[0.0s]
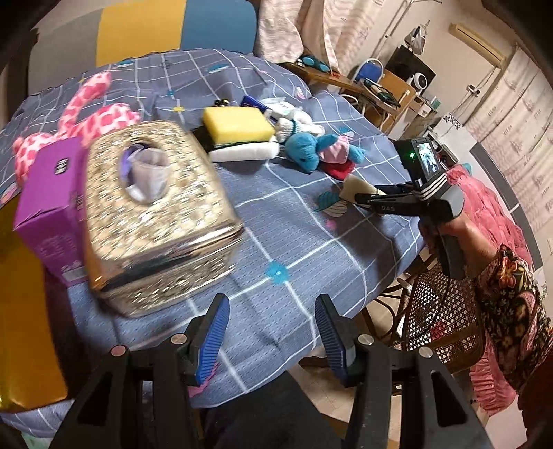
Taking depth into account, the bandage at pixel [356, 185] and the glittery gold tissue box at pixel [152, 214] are 13 inches apart.
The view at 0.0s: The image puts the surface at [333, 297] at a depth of 10 inches.
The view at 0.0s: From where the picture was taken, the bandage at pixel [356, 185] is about 14 inches away.
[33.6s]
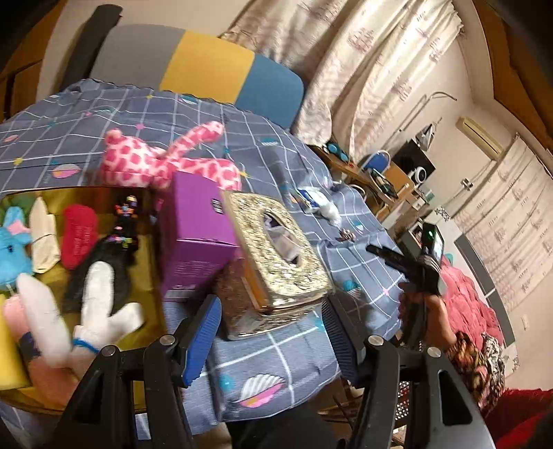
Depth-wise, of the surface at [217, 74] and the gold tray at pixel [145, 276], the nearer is the gold tray at pixel [145, 276].
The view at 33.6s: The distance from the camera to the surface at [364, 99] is 43 inches.
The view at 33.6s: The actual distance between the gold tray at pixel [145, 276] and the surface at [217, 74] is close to 38 inches.
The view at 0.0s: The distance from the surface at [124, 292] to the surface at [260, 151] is 10 inches.
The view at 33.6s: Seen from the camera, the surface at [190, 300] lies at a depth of 10 inches.
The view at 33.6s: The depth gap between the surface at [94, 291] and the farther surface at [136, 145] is 3 inches.
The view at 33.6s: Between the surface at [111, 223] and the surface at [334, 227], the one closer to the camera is the surface at [111, 223].
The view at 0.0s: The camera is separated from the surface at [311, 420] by 8 inches.
